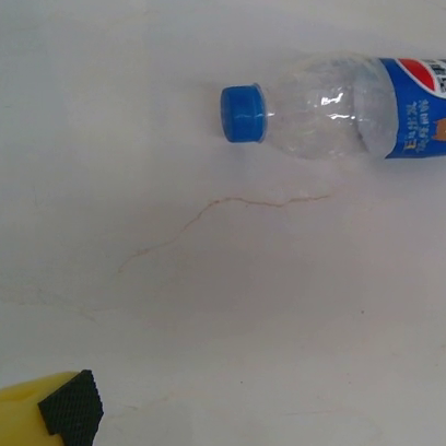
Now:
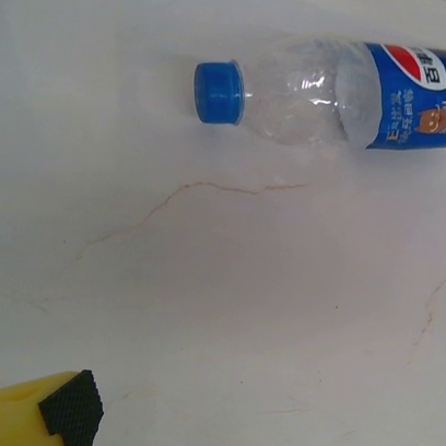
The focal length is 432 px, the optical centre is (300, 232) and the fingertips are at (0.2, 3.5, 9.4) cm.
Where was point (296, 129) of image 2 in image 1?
[317, 143]
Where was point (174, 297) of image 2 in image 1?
[207, 306]
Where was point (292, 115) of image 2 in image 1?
[313, 130]
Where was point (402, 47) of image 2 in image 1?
[416, 60]
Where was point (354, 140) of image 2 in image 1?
[373, 151]
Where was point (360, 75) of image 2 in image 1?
[375, 90]
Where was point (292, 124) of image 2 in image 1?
[313, 139]
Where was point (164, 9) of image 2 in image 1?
[191, 39]
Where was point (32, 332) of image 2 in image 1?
[80, 340]
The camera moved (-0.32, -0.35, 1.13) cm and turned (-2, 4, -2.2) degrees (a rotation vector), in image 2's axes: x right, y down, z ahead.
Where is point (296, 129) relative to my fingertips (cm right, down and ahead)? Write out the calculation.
Same point in image 1: (317, 143)
Lens distortion: small
Corrected for the turn = (317, 143) rotated by (2, -4, 2.2) degrees = (291, 127)
Shift in x = 291 − 296 = -5 px, too small to triangulate
Depth ≈ 24.3 cm
Right of the camera = (x − centre x) × depth ÷ focal length = (296 − 300) × 24.3 ÷ 432 = -0.2 cm
Down from the camera = (y − centre y) × depth ÷ focal length = (129 − 232) × 24.3 ÷ 432 = -5.8 cm
Offset = (right, down, depth) − fingertips = (-0.2, -5.8, 24.3) − (0.2, 3.5, 9.4) = (-0.4, -9.3, 14.9) cm
Between the fingers? no
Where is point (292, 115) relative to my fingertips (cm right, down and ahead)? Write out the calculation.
Same point in image 1: (313, 130)
Lens distortion: small
Corrected for the turn = (313, 130) rotated by (2, -4, 2.2) degrees = (287, 114)
Shift in x = 287 − 292 = -5 px, too small to triangulate
Depth ≈ 23.1 cm
Right of the camera = (x − centre x) × depth ÷ focal length = (292 − 300) × 23.1 ÷ 432 = -0.4 cm
Down from the camera = (y − centre y) × depth ÷ focal length = (115 − 232) × 23.1 ÷ 432 = -6.3 cm
Offset = (right, down, depth) − fingertips = (-0.4, -6.3, 23.1) − (0.2, 3.5, 9.4) = (-0.6, -9.8, 13.7) cm
Between the fingers? no
